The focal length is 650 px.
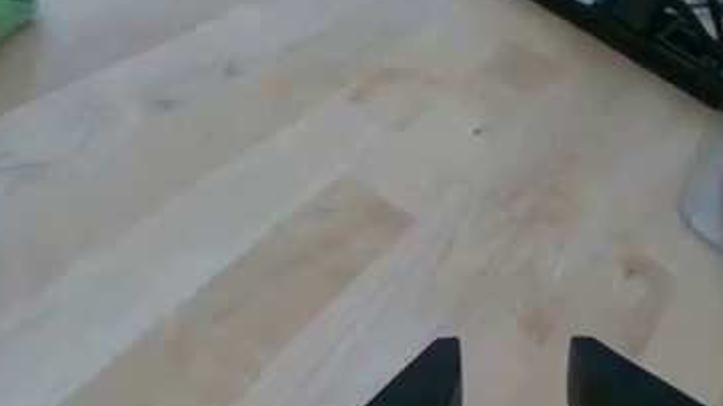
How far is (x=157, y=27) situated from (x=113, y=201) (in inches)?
5.62

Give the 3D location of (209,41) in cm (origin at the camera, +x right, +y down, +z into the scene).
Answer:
(-9.1, -9.9, 42.5)

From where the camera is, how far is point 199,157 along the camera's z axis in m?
0.36

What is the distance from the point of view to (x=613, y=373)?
0.08 m

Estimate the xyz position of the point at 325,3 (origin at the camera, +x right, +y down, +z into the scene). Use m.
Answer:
(-0.023, -0.141, 0.480)

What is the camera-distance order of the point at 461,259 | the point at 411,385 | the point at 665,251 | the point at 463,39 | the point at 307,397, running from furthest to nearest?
1. the point at 463,39
2. the point at 665,251
3. the point at 461,259
4. the point at 307,397
5. the point at 411,385

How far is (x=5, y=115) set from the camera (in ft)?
1.15

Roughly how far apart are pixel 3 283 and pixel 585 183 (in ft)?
1.04

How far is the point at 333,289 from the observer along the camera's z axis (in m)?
0.31

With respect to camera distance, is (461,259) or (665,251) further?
(665,251)

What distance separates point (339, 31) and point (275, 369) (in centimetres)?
26.2

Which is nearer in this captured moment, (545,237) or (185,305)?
(185,305)

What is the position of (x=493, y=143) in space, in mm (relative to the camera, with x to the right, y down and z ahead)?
(85, -38, 413)

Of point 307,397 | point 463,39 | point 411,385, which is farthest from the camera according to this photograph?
point 463,39

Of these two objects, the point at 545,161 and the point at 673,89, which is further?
the point at 673,89

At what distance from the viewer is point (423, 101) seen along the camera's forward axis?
1.403 ft

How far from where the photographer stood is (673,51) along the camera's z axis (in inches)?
20.08

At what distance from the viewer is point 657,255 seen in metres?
0.37

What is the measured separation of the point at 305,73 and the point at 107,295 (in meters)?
0.19

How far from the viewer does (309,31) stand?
45.4 centimetres

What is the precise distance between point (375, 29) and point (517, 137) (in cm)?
13.1

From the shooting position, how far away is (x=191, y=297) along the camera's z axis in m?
0.30

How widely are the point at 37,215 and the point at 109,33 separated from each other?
14.2 centimetres
